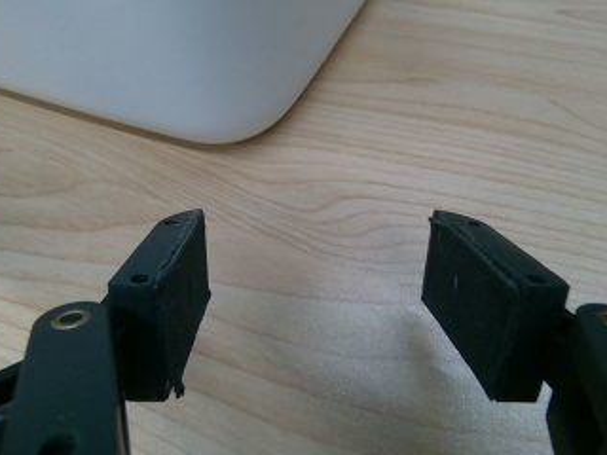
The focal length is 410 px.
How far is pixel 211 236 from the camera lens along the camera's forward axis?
14.2cm

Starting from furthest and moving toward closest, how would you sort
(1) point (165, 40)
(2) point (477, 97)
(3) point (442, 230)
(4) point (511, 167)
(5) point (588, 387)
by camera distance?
(2) point (477, 97) > (4) point (511, 167) > (1) point (165, 40) > (3) point (442, 230) > (5) point (588, 387)

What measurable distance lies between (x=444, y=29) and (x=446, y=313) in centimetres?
15.1

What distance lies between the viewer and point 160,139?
0.563ft

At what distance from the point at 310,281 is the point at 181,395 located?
49 mm

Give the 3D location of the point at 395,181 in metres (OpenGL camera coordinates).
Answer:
(0.032, 0.016, -0.148)

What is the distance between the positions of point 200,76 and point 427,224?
0.283ft

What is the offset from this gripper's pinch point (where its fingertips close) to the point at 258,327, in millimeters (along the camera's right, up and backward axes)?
(-17, -23, -10)

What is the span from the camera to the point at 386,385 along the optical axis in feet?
0.363

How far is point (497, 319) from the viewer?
2.95 inches

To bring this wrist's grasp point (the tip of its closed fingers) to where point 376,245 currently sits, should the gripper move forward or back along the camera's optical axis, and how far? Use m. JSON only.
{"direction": "forward", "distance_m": 0.022}

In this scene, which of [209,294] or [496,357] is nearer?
[496,357]

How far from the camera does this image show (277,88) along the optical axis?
143 millimetres

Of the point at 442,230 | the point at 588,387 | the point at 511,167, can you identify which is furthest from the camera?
the point at 511,167

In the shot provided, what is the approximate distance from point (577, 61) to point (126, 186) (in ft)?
0.622

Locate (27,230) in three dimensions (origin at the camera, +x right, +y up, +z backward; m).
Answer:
(-0.105, -0.001, -0.151)

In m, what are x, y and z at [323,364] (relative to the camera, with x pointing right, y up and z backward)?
(0.005, -0.038, -0.115)

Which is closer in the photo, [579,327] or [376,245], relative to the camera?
[579,327]

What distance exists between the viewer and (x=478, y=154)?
151 millimetres

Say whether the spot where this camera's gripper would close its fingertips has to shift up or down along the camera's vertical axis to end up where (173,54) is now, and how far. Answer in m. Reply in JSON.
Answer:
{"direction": "up", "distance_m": 0.057}

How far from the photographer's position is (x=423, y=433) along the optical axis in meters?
0.104

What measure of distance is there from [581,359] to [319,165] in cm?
10.7

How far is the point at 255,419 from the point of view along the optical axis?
109 millimetres

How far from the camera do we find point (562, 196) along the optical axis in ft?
0.454

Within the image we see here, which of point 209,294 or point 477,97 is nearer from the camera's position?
point 209,294

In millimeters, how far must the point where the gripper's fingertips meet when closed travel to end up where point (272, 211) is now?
38

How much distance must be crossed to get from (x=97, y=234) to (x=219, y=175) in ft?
0.162
